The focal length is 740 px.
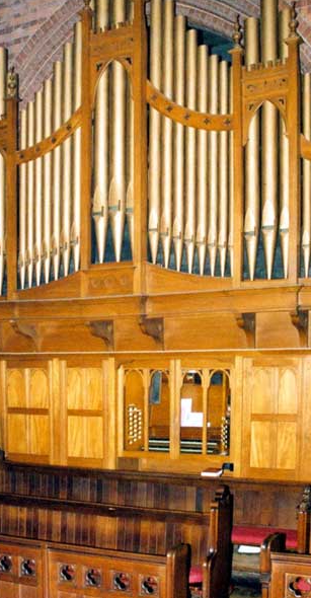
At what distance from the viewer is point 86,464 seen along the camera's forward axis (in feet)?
25.4

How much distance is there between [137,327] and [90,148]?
5.75 feet

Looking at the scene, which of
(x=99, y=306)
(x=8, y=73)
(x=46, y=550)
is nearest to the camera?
(x=46, y=550)

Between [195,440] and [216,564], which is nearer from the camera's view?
[216,564]

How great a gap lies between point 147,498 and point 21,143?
3771 millimetres

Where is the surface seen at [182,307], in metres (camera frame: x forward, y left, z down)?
(6.24, -0.23, 0.07)

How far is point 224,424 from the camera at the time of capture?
24.5 ft

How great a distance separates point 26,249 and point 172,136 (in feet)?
6.00

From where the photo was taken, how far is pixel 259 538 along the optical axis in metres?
6.54

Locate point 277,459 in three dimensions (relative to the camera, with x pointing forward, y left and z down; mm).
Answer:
(6882, -1121, 1481)

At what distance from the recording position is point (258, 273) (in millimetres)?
5975

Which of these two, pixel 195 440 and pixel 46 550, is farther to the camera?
pixel 195 440

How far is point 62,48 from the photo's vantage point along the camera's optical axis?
8.27m

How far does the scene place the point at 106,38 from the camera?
664 centimetres

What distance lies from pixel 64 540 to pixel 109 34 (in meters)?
4.42

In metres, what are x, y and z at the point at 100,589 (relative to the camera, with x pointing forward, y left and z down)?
(5.20, 0.38, 2.03)

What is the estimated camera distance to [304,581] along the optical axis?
15.8 ft

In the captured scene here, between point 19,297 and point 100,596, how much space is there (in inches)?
115

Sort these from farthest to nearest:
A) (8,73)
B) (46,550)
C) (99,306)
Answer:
(8,73), (99,306), (46,550)

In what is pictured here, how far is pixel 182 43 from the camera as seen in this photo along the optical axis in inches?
259

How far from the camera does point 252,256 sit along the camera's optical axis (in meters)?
5.96

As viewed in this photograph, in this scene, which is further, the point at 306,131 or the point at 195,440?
the point at 195,440

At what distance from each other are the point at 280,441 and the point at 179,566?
2.22 metres
